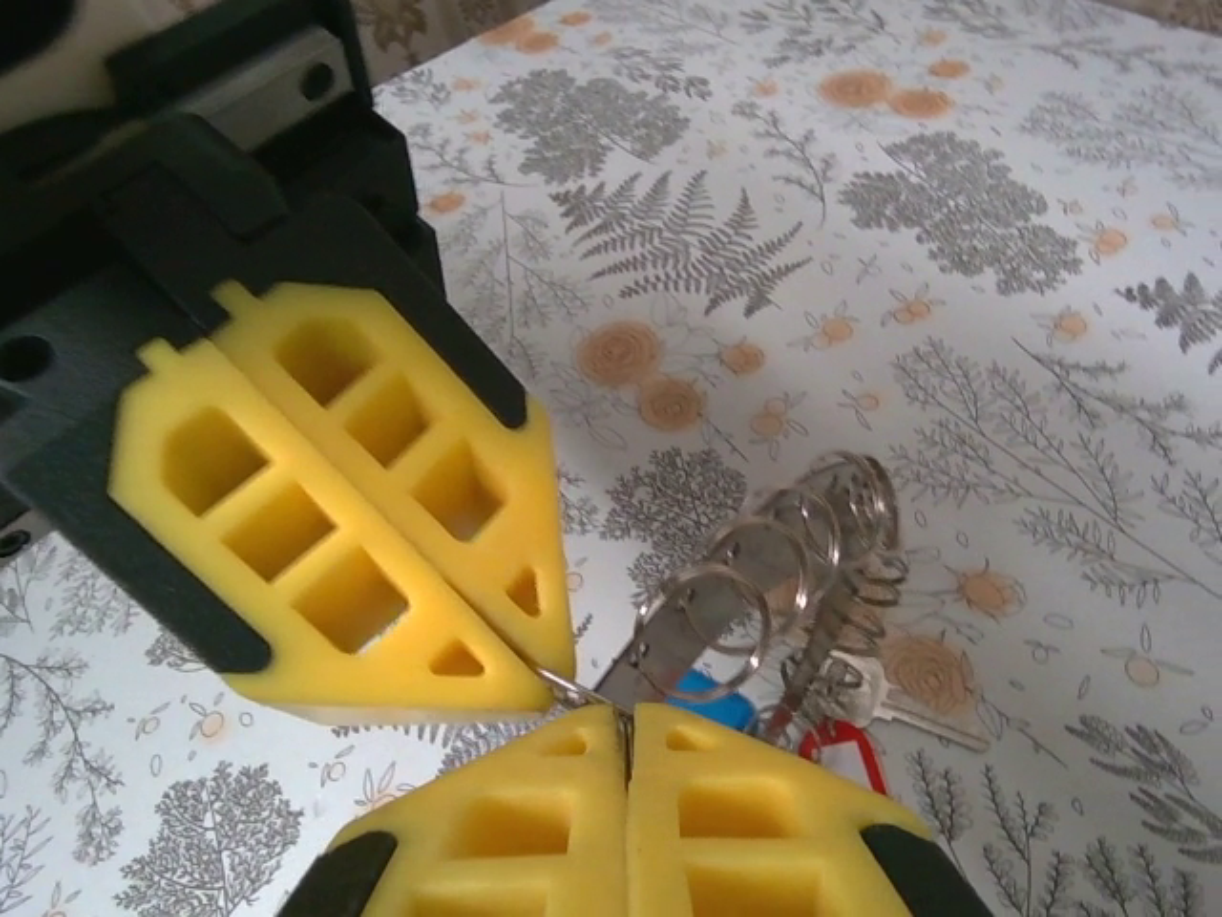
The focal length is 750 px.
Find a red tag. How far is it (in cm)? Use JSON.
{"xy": [842, 749], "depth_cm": 23.2}
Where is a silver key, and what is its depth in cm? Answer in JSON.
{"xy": [875, 698], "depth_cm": 23.9}
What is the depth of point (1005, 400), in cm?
29.6
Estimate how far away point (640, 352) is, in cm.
34.6
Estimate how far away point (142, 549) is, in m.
0.08
